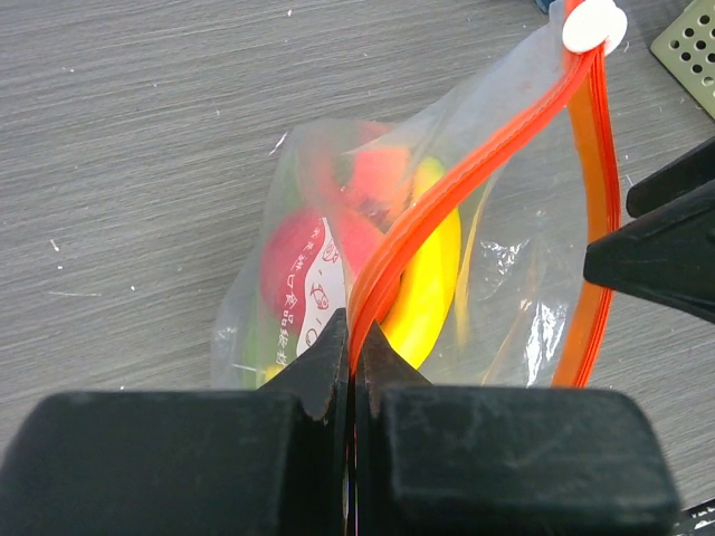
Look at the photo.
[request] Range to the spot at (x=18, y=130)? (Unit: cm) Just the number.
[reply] 33.6
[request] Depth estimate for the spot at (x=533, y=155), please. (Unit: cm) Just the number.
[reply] 38.0
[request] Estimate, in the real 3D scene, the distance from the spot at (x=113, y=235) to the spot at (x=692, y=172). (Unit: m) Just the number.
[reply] 0.352
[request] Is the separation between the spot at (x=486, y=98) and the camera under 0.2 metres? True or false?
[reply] False.
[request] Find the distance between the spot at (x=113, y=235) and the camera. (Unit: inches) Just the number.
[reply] 13.0
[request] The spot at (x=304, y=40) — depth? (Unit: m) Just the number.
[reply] 0.375
